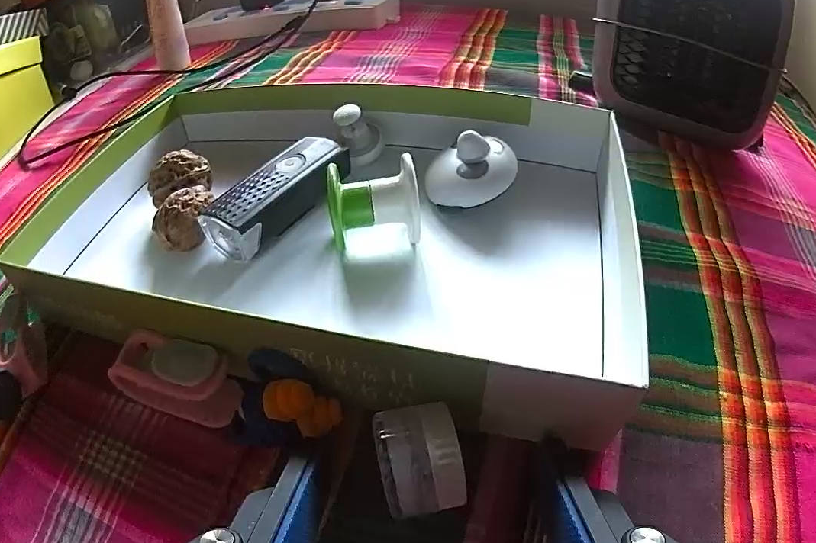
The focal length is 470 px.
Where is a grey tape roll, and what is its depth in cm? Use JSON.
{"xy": [423, 461], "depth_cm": 10.1}
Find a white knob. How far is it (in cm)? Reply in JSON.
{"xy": [472, 171], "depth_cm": 17.6}
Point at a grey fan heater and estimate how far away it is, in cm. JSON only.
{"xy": [698, 33], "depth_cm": 18.8}
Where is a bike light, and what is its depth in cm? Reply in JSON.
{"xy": [270, 197], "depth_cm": 16.5}
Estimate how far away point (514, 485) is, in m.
0.122
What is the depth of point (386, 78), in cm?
28.8
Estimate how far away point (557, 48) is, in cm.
34.9
